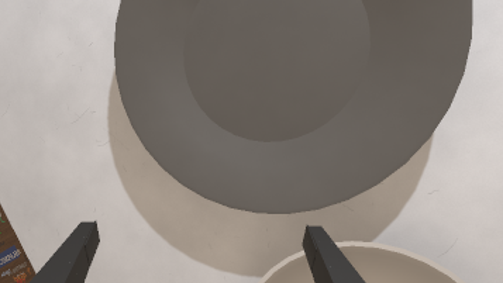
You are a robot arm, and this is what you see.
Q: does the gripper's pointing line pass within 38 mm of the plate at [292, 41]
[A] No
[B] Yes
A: A
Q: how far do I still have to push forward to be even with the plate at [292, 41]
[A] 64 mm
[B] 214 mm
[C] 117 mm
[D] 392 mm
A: C
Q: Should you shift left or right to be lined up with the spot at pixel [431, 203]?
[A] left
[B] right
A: B
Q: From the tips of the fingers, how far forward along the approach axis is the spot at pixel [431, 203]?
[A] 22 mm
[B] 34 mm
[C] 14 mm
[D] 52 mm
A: D
